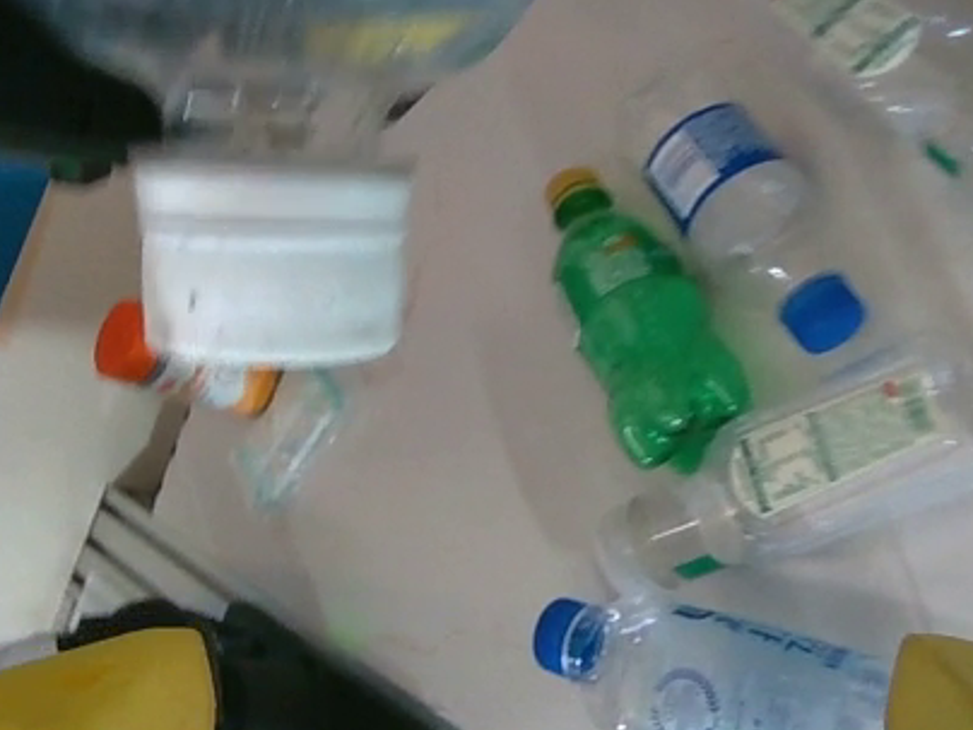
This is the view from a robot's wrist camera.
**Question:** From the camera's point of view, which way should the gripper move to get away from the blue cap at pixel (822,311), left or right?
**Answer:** left

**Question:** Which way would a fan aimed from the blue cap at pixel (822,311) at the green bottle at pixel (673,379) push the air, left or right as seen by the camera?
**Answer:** left

